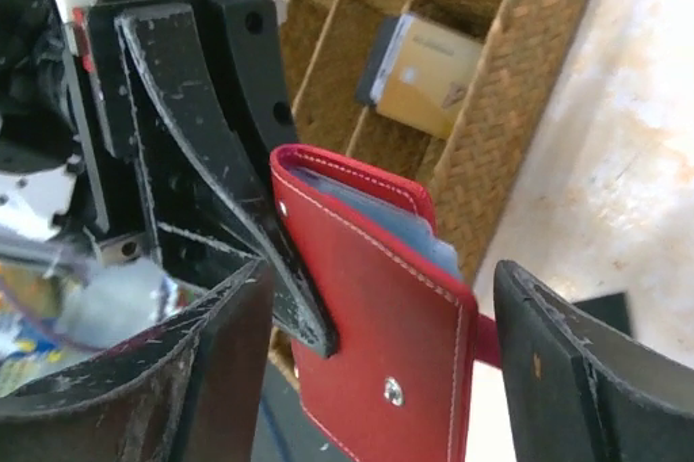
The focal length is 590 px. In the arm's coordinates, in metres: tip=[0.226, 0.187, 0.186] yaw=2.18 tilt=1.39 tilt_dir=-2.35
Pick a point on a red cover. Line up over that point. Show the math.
Red cover: at (401, 308)
Spot straight below the gripper: (384, 271)
Offset right in the image ~ -0.001 m
Offset up in the image ~ -0.009 m
Image right, in the arm's axes = (cos(yaw), sin(yaw)) = (cos(2.18), sin(2.18)) = (-0.572, 0.820)
Image up, in the arm's axes = (-sin(yaw), cos(yaw)) = (-0.820, -0.572)
Move = offset right * image right + offset up * image up = -0.001 * (-0.572, 0.820) + (-0.009) * (-0.820, -0.572) = (0.008, 0.004) m
Target = tip + move = (0.226, 0.187) + (0.008, 0.004) = (0.234, 0.191) m
Length of the move = sqrt(0.008**2 + 0.004**2) = 0.009 m
Already lined up (within 0.02 m)? 0.009 < 0.02, so yes
